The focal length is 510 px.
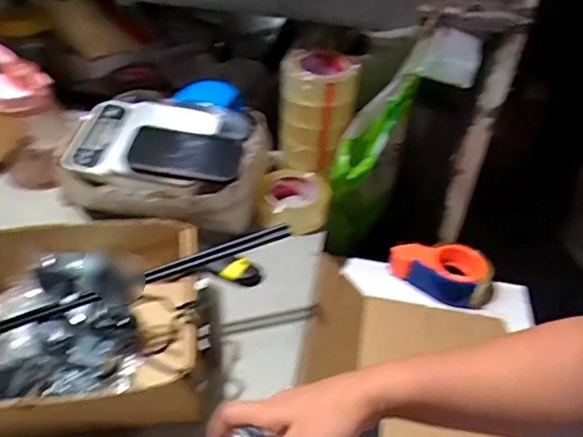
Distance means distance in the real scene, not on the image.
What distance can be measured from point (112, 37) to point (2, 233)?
705 millimetres

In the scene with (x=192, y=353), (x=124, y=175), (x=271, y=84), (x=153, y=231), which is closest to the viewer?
(x=192, y=353)

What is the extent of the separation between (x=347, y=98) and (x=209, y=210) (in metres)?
0.276

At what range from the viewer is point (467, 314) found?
0.786m

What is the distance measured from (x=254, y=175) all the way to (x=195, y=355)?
0.349 metres

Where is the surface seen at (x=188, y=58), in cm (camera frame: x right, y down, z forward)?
(-25.3, -39.4, 126.4)

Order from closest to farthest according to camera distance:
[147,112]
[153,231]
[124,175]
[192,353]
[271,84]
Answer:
1. [192,353]
2. [153,231]
3. [124,175]
4. [147,112]
5. [271,84]

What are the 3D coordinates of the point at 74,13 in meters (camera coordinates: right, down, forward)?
(-0.482, -0.456, 1.136)

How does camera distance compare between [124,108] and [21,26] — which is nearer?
[124,108]

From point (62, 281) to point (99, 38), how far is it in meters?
0.751

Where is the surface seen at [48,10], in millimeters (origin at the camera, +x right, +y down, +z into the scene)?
(-540, -464, 1140)

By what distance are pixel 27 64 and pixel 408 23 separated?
582 mm

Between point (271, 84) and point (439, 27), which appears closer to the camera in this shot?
point (439, 27)

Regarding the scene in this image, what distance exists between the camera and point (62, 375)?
1.807 ft

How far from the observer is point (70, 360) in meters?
0.560

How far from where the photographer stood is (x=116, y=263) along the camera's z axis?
63.8 centimetres

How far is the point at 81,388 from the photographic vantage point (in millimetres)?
548

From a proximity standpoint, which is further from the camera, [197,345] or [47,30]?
[47,30]

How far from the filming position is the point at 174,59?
1.248m

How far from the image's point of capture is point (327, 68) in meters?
0.813

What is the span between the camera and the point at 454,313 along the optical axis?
78.7cm

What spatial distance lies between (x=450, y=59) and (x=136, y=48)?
2.541 feet

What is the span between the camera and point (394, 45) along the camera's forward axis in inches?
31.95
